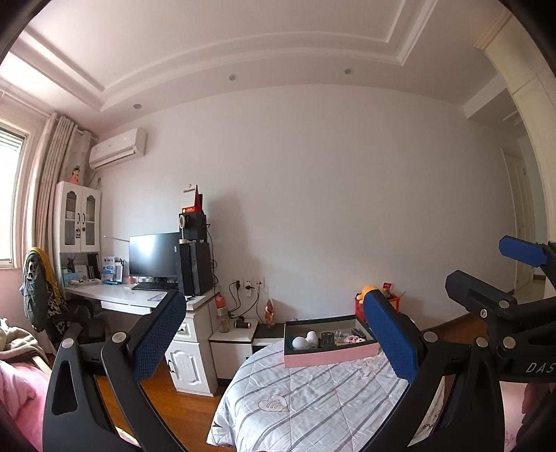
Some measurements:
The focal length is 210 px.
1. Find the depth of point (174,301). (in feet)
Approximately 0.3 ft.
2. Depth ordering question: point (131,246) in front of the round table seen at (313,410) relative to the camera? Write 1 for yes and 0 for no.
0
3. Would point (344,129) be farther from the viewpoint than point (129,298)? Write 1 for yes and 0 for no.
1
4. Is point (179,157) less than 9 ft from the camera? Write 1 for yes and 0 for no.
1
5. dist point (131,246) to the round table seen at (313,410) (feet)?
It's about 6.0 ft.
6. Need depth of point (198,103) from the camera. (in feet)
Approximately 6.0 ft.
